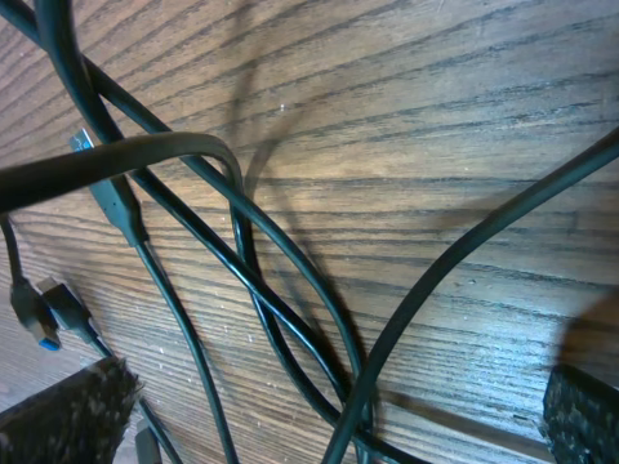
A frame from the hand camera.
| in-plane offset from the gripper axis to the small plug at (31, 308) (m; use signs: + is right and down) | -0.16, 0.06 |
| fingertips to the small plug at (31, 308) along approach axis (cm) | 11 |
